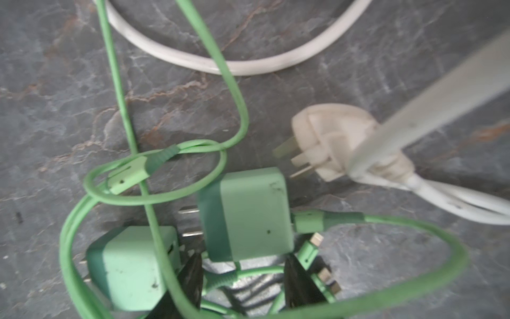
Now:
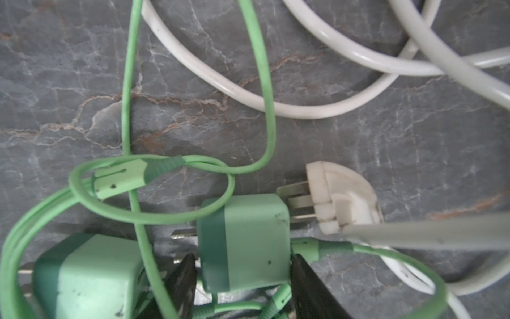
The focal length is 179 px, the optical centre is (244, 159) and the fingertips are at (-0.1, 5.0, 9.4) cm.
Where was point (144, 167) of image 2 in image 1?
[144, 161]
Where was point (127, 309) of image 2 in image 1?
[161, 280]
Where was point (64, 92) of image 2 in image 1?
[80, 116]
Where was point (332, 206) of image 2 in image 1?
[322, 147]
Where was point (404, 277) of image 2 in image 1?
[458, 210]
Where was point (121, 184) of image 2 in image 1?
[128, 178]
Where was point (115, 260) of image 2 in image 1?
[143, 241]
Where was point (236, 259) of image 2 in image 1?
[236, 230]
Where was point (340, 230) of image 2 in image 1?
[342, 171]
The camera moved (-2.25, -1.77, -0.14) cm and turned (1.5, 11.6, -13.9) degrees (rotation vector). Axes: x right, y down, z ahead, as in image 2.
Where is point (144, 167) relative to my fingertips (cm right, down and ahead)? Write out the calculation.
Match in image 1: (144, 161)
Lens distortion: small
Corrected for the turn = (144, 161) rotated by (-1.5, -11.6, 13.9) degrees = (92, 134)
Shift in x = 92 - 144 = -52 px
Pixels from centre = 92 - 244 = -152 px
Depth = (focal length · move right - pixels from centre · move ahead) / shift = (179 · (-2.25) - (-152) · (-0.14)) / (-52) = (-402.75 - 21.28) / (-52) = -424.03 / (-52) = 8.2 cm
Right of the camera = (x - centre x) · depth / focal length = (144 - 244) · 8.2 / 179 = -4.6 cm
Down from the camera = (y - centre y) · depth / focal length = (167 - 159) · 8.2 / 179 = 0.4 cm
Offset = (right, down, depth) - fingertips = (-4.6, 0.4, 8.2) - (-0.1, 5.0, 9.4) = (-4.5, -4.6, -1.2) cm
Between the fingers? no
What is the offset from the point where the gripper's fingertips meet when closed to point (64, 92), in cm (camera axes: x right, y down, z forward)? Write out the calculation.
Match in image 1: (80, 116)
Lens distortion: small
Corrected for the turn = (80, 116) rotated by (-1.5, -11.6, 13.9) degrees = (20, 59)
Shift in x = 20 - 64 = -44 px
Pixels from centre = 20 - 244 = -224 px
Depth = (focal length · move right - pixels from centre · move ahead) / shift = (179 · (-2.25) - (-224) · (-0.14)) / (-44) = (-402.75 - 31.36) / (-44) = -434.11 / (-44) = 9.9 cm
Right of the camera ≈ -9.9 cm
Down from the camera ≈ -3.5 cm
Offset = (right, down, depth) - fingertips = (-9.9, -3.5, 9.9) - (-0.1, 5.0, 9.4) = (-9.8, -8.5, 0.5) cm
Between the fingers? no
